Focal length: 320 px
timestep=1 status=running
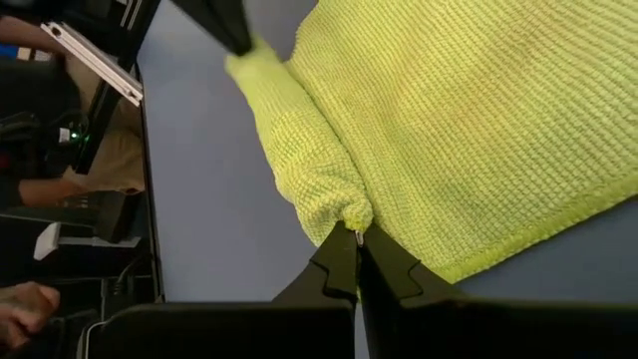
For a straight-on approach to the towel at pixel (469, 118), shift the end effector 4.4 centimeters to the right and 3.6 centimeters up.
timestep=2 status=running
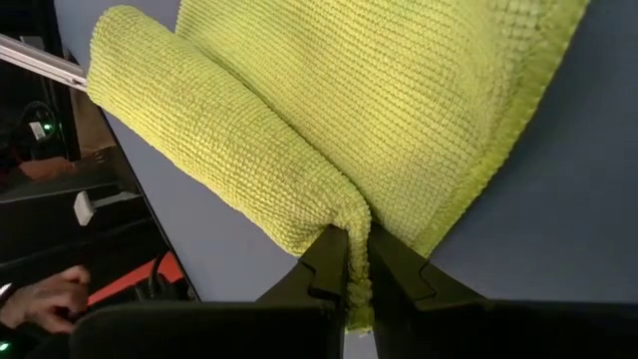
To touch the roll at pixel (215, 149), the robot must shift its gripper 4.9 centimeters to the left, 2.5 centimeters up and 2.0 centimeters forward.
